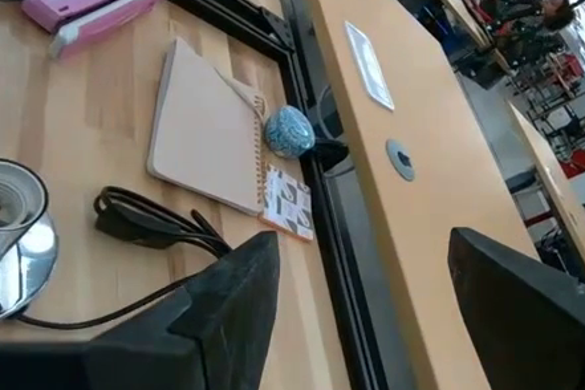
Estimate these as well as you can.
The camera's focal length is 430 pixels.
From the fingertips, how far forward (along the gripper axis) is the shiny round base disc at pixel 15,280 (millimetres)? 119mm.
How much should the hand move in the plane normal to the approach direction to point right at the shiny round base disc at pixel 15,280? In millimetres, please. Left: 193mm, down: 90mm.
